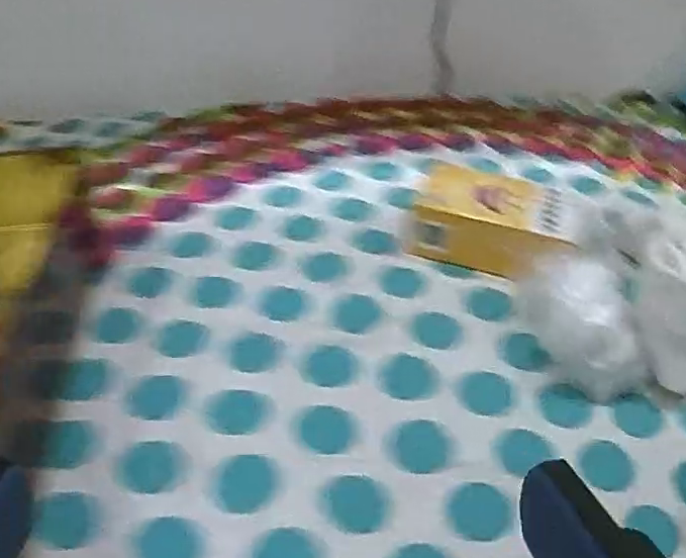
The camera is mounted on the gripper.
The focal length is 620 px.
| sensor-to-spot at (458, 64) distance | 49.0 centimeters |
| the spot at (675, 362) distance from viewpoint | 23.8 centimeters |
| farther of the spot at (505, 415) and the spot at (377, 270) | the spot at (377, 270) |
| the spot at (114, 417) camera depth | 23.2 centimeters |
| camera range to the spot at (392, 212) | 35.6 centimeters |
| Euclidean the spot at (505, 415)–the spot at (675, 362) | 8.0 centimeters |
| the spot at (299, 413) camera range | 24.0 centimeters |
